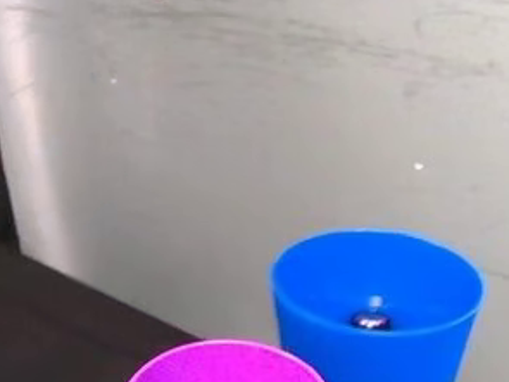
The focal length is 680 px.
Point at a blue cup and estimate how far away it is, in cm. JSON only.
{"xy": [339, 280], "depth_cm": 24.0}
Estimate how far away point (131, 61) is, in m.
0.85
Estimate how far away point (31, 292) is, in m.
0.55
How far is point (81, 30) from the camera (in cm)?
89.0
